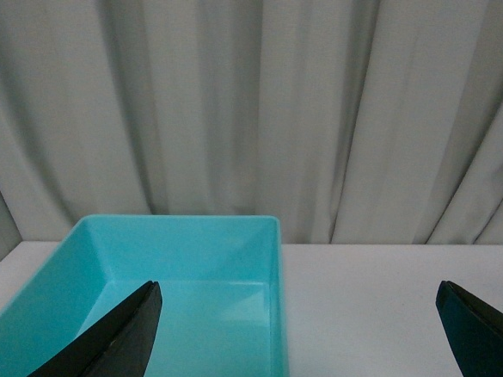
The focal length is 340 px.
how far to the teal bin located at (109, 259) from the fingertips Answer: Around 0.404 metres to the teal bin located at (109, 259).
